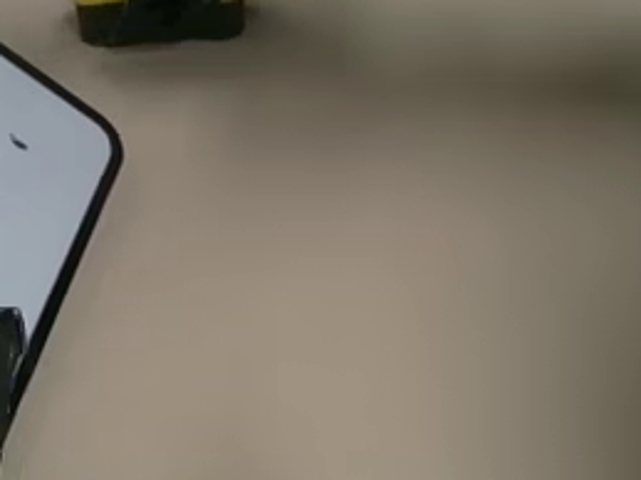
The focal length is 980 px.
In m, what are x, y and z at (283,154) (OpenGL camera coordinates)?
(-0.013, 0.030, -0.342)

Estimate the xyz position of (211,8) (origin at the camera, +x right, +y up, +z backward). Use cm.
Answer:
(-4.3, 9.1, -38.2)

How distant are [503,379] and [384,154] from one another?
0.341 ft

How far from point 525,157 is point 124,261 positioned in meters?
0.142

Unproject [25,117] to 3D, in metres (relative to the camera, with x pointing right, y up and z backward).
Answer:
(-0.088, 0.037, -0.287)

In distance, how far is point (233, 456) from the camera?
247mm

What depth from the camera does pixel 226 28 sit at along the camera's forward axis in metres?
0.390

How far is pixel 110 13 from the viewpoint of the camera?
1.258 feet

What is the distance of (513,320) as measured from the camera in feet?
0.940

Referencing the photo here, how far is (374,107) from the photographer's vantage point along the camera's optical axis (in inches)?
14.25

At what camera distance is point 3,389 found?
98 millimetres

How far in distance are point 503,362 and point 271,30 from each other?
0.186 m

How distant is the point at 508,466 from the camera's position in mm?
248

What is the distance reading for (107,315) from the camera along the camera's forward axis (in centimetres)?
29.0

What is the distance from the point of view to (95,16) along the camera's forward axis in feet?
1.260

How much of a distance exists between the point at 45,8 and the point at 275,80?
0.402 feet
